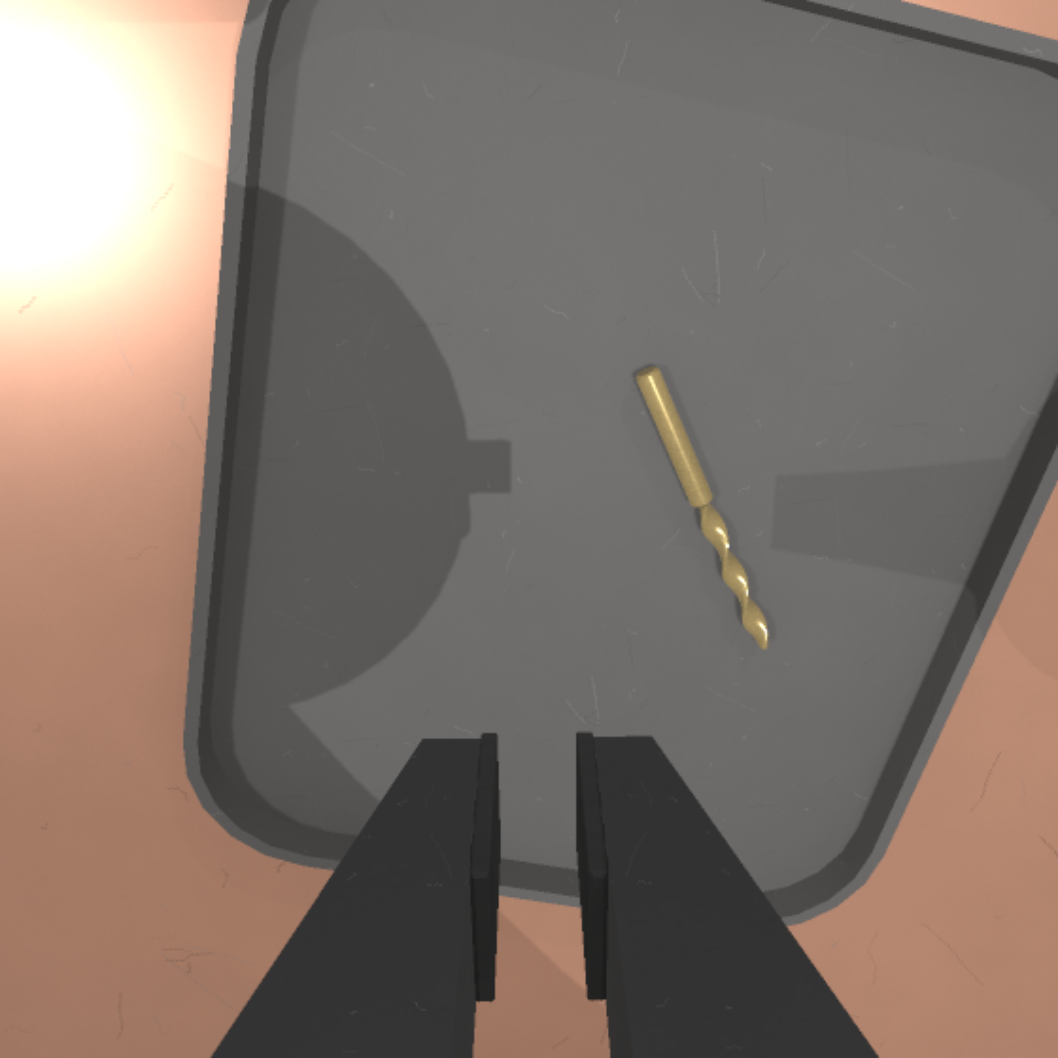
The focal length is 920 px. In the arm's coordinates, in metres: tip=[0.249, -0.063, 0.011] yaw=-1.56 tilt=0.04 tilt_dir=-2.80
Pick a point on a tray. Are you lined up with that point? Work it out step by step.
Tray: at (524, 456)
Going straight down, the gripper lands at: (527, 487)
Offset right in the picture ≈ -0.001 m
Offset up in the picture ≈ 0.007 m
Picture right, in the arm's axes = (cos(yaw), sin(yaw)) = (cos(-1.56), sin(-1.56)) = (0.011, -1.000)
Picture up, in the arm's axes = (-sin(yaw), cos(yaw)) = (1.000, 0.011)
Move = offset right × picture right + offset up × picture up = -0.001 × (0.011, -1.000) + 0.007 × (1.000, 0.011) = (0.007, 0.001) m
New position = tip + move = (0.249, -0.063) + (0.007, 0.001) = (0.256, -0.062) m
Distance to move = √(0.007² + 0.001²) = 0.007 m
Lined up (within 0.02 m)? 0.007 < 0.02, so yes
